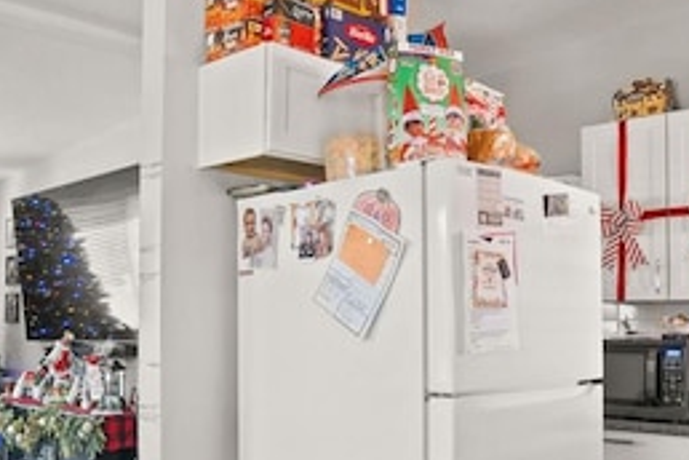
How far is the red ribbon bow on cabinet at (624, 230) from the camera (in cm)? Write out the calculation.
Endpoints: (623, 200), (626, 269)
Physical size ≈ 28.4 cm
Size in the image = √((626 − 623)² + (269 − 200)²) = 69 px
Focal length ≈ 850 px
Distance from the camera = focal length × physical size / size in the image = 850 × 28.4 / 69 = 349.9 cm
